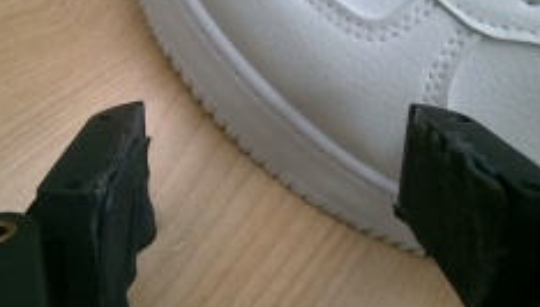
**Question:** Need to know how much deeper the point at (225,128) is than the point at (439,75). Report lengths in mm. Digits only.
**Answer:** 34

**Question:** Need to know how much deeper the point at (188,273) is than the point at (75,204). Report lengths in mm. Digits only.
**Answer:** 71

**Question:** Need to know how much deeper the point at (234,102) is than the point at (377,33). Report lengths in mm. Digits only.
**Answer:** 24

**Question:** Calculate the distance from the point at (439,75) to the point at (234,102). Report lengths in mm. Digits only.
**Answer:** 55

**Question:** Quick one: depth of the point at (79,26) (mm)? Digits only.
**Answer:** 154

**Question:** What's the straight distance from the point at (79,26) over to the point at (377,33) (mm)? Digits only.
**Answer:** 93

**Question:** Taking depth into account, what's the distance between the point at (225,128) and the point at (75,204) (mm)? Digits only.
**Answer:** 87

